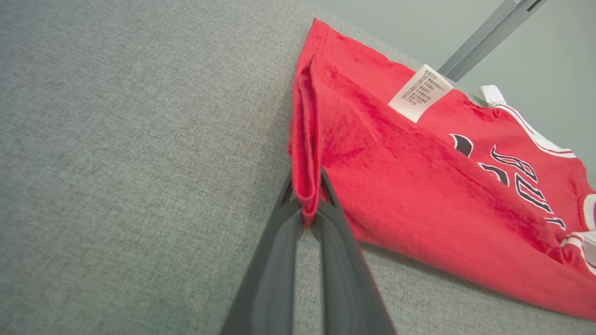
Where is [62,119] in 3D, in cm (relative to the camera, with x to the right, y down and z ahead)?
(-12.8, -2.2, 11.7)

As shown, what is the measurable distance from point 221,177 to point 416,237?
0.116m

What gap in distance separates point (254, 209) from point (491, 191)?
173 mm

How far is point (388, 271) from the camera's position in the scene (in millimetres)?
133

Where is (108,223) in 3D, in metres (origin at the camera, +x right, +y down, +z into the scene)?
(-0.089, 0.030, 0.103)

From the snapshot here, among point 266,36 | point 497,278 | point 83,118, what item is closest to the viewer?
point 83,118

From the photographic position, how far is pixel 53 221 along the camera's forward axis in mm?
96

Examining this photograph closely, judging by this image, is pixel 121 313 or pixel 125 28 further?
pixel 125 28

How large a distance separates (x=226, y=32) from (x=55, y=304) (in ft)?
0.678

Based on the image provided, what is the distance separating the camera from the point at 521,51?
0.526 meters

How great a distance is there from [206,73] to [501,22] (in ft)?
2.230

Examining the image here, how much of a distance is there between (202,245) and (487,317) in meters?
0.183

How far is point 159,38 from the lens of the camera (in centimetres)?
16.7

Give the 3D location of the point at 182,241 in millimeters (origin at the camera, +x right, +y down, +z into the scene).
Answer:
(-56, 40, 109)

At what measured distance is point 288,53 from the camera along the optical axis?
207 mm

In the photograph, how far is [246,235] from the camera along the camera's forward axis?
119 mm

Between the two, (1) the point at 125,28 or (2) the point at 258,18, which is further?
(2) the point at 258,18

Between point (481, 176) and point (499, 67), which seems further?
point (499, 67)

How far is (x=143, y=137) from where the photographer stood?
126 millimetres

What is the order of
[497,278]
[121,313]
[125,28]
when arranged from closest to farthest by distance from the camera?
[121,313] → [497,278] → [125,28]

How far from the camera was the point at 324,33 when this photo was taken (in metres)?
0.244

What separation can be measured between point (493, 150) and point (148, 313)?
0.304 m

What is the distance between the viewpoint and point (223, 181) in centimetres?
12.8
